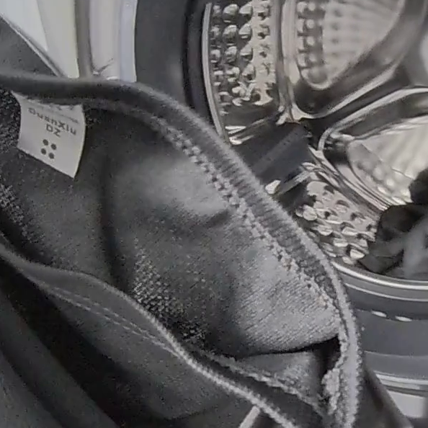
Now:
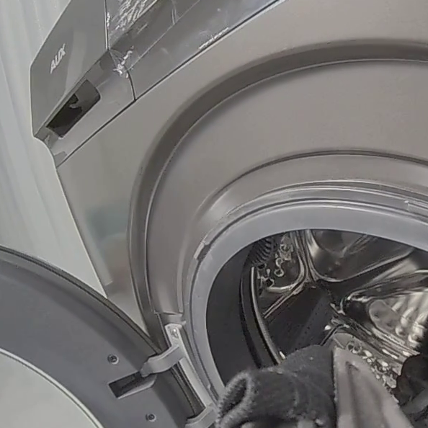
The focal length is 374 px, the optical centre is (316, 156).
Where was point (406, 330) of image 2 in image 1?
[387, 176]
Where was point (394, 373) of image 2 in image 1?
[370, 227]
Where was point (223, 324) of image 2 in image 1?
[158, 64]
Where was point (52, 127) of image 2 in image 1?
out of view
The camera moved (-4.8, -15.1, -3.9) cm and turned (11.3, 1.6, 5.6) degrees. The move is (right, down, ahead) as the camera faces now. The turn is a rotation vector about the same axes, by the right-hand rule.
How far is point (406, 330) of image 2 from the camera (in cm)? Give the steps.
In image 1: (387, 176)
Lens distortion: too large to triangulate
Depth by eye ≈ 57.0 cm
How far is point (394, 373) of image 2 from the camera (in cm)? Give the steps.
In image 1: (370, 227)
Lens distortion: too large to triangulate
Depth by eye ≈ 54.0 cm
